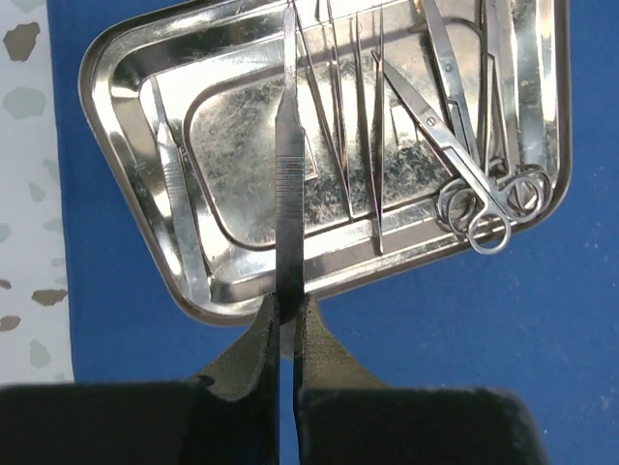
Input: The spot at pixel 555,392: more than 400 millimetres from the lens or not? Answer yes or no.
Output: No.
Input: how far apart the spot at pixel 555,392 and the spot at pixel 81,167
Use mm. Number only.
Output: 360
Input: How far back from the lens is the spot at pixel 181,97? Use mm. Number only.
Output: 189
